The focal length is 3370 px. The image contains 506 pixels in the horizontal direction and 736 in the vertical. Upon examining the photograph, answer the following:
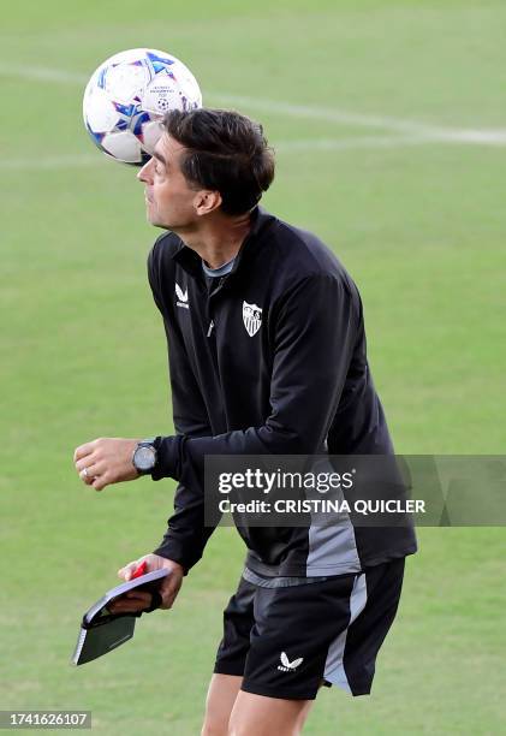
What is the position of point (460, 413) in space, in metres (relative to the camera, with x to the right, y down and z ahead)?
(1.29, 0.28, 20.91)

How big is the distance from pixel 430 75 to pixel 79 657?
105 feet

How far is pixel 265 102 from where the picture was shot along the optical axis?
39187 millimetres

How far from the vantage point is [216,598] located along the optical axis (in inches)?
613

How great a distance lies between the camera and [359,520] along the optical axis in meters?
9.79

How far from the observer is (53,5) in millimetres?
54844

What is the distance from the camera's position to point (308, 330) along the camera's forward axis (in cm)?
913

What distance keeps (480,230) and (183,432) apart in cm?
1859

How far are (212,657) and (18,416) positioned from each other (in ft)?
24.7

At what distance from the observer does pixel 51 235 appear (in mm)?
30047

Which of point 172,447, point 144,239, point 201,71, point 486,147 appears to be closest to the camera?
point 172,447

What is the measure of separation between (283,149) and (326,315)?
2615 cm

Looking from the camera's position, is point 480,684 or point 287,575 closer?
point 287,575

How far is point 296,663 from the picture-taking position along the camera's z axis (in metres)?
9.72

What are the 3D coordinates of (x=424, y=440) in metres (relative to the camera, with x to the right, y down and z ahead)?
(1.02, 0.43, 19.92)

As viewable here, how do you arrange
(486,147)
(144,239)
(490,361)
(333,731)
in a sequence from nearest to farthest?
(333,731)
(490,361)
(144,239)
(486,147)

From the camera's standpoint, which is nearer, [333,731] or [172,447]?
[172,447]

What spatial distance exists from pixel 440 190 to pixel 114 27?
19198 mm

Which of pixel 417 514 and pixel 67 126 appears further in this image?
pixel 67 126

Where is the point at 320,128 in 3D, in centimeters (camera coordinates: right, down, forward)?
(74, -265, 3722)

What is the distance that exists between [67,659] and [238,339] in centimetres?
468

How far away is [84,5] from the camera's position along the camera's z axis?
54.6 meters

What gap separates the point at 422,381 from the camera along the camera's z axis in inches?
874
